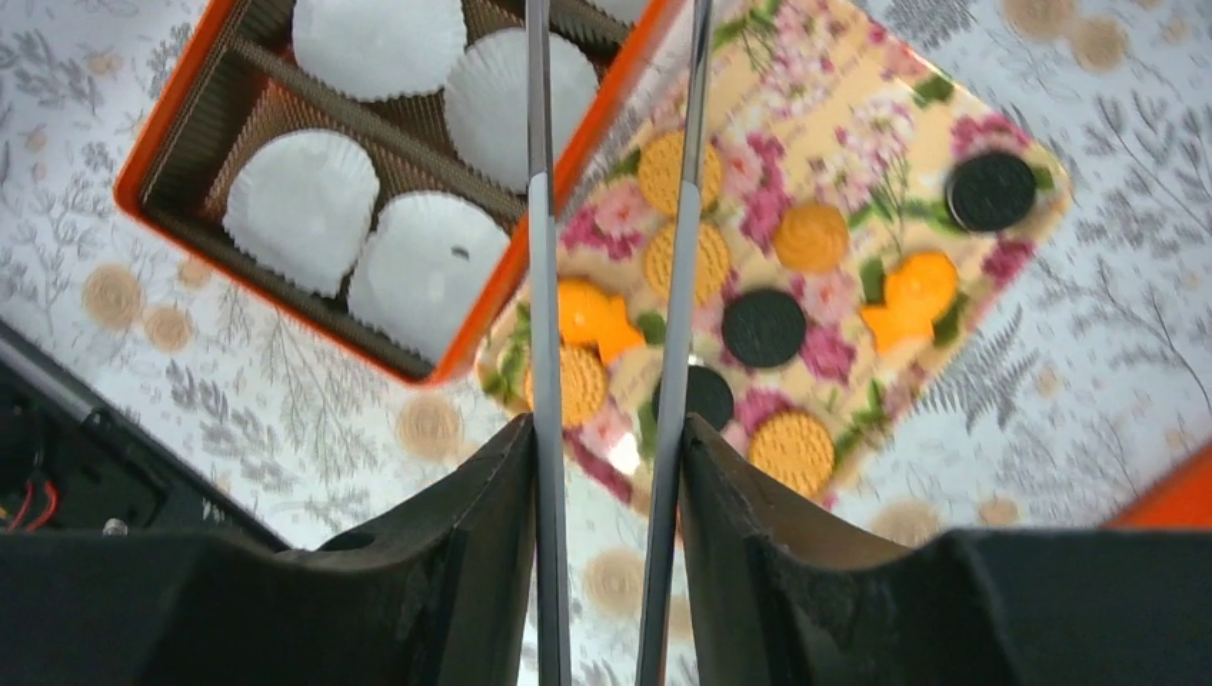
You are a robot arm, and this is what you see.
- Picture-wise, does getting the black cookie near <763, 327> to the floral tray near <843, 127> require moving it down or up?
= up
- Is the width of the black cookie near <763, 327> shorter than 9 cm? True or false?
= True
- From what you can see on screen, is the patterned cloth near <1066, 410> up or down from the floral tray near <843, 127>?
= down
- Going by the photo, to move the patterned cloth near <1066, 410> to where the black cookie near <763, 327> is, would you go right or left?
= left
- Which way across the photo must the floral tray near <843, 127> be dragged so that it reaches the patterned cloth near <1066, 410>? Answer right or left.
= right
